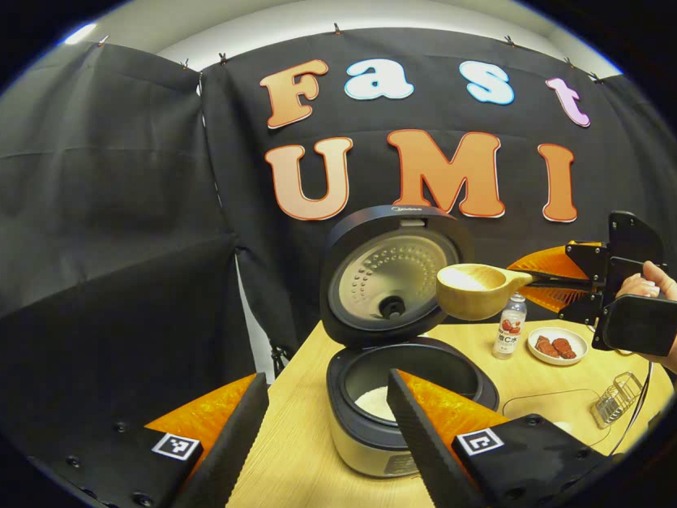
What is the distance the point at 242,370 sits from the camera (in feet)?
3.30

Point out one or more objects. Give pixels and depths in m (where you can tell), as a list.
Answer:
- wooden spoon [479,289]
- wooden bench [302,469]
- wire chopstick holder [617,388]
- rice cooker [357,434]: 0.228 m
- small bottle [510,325]: 0.505 m

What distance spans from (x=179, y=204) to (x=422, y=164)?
2.632ft

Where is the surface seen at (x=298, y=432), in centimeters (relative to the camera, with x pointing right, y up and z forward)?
(-6.5, -36.0, 35.5)

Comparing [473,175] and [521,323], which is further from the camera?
[473,175]

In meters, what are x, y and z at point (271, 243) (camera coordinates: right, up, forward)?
(-0.270, 0.048, 1.015)

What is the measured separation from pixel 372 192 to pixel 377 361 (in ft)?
1.94

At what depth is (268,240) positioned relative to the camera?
3.310 ft

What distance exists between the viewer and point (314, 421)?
0.39 m

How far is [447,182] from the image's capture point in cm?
71.1

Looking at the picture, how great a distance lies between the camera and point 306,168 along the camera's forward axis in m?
0.85

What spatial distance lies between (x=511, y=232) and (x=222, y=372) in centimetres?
121.5

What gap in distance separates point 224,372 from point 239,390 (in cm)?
100.3

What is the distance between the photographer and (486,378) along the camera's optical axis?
290mm

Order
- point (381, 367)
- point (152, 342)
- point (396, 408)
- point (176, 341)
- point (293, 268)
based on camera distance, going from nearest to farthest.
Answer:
point (396, 408) → point (381, 367) → point (152, 342) → point (176, 341) → point (293, 268)

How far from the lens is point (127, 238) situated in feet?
1.77

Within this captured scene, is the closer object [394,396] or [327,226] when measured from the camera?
[394,396]

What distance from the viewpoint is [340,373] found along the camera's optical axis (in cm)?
34.5
